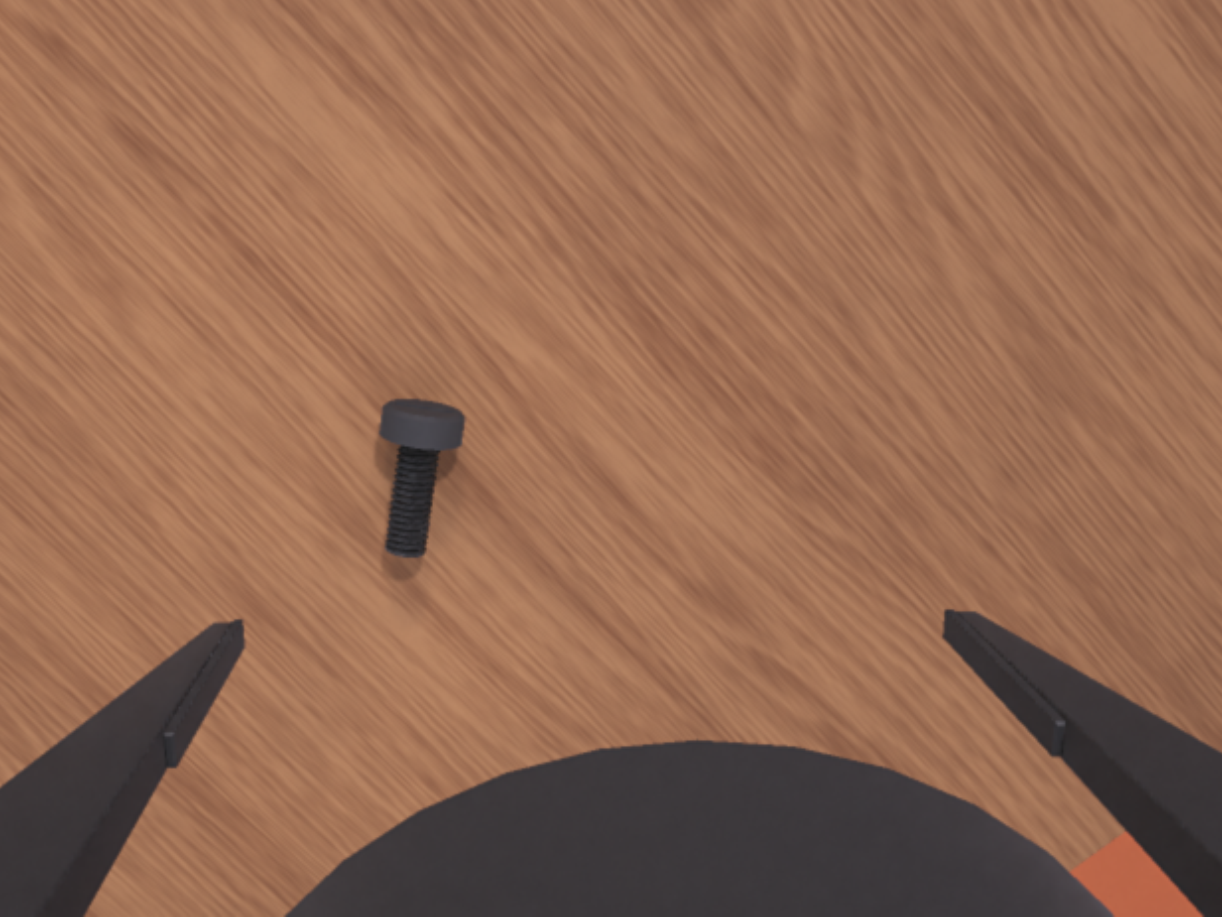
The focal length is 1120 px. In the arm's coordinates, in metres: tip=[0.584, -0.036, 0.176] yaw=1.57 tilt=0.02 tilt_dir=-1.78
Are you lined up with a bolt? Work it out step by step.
Bolt: at (417, 467)
Where the gripper would land: (560, 354)
Offset right in the image ≈ -0.053 m
Offset up in the image ≈ -0.036 m
Image right, in the arm's axes = (cos(yaw), sin(yaw)) = (cos(1.57), sin(1.57)) = (0.001, 1.000)
Image up, in the arm's axes = (-sin(yaw), cos(yaw)) = (-1.000, 0.001)
Move = offset right × image right + offset up × image up = -0.053 × (0.001, 1.000) + (-0.036) × (-1.000, 0.001) = (0.036, -0.053) m
Target = tip + move = (0.584, -0.036) + (0.036, -0.053) = (0.620, -0.089) m
Length of the move = √(0.036² + (-0.053)²) = 0.064 m
Lined up (within 0.02 m)? 0.064 ≥ 0.02, so no
